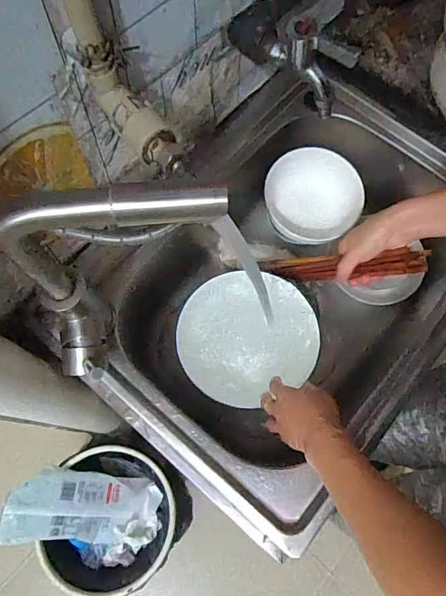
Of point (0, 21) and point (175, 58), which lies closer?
point (0, 21)

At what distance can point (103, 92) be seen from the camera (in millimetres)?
337

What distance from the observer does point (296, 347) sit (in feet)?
1.83

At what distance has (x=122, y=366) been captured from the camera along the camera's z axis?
0.47 m

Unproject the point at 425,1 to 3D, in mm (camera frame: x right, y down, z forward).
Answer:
(295, -431, 601)

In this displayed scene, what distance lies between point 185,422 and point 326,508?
169mm

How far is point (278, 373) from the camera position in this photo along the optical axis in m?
0.55

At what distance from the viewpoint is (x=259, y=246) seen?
65.6 cm

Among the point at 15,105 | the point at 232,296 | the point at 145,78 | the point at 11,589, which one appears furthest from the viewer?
the point at 11,589

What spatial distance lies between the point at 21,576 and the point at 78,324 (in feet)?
3.22

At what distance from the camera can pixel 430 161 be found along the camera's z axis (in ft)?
1.84

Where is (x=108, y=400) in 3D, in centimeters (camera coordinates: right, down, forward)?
(-12.4, 11.1, 45.4)

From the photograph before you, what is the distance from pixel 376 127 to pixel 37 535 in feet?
2.85

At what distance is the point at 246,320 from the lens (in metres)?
0.57

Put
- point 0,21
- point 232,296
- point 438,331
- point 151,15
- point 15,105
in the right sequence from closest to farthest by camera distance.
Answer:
point 0,21 → point 15,105 → point 151,15 → point 438,331 → point 232,296

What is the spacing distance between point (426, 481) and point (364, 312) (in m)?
0.26

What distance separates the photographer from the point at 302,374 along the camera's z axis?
54.3cm

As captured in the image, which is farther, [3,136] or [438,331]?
[438,331]

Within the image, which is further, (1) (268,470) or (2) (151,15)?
(1) (268,470)

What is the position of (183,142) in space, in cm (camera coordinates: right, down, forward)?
(-4.9, -19.8, 53.3)

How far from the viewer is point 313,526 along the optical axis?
41.0cm

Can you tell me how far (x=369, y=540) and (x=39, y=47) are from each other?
1.410 ft

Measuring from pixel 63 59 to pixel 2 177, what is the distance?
0.349 feet
